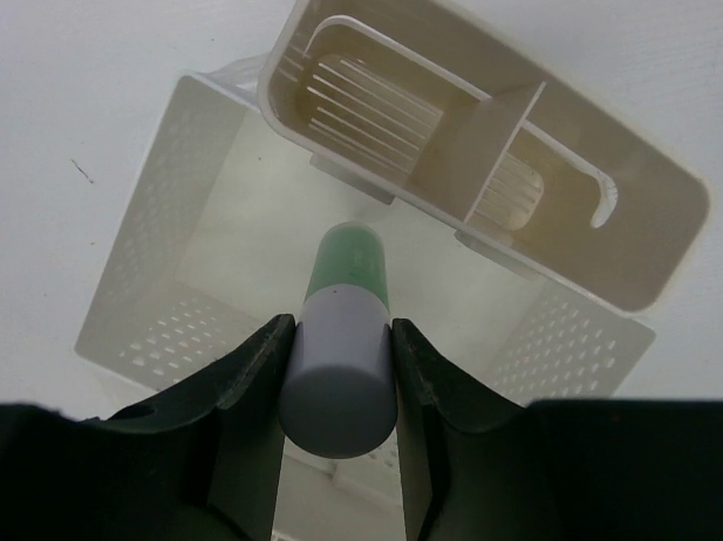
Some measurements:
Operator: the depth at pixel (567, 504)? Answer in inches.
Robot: 1.3
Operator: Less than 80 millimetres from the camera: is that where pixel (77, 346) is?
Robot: No
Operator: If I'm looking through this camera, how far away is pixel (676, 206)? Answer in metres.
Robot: 0.131
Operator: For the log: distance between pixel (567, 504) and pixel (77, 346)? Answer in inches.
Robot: 7.5
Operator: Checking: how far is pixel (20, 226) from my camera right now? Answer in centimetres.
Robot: 26.4
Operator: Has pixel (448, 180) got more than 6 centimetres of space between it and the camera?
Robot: Yes
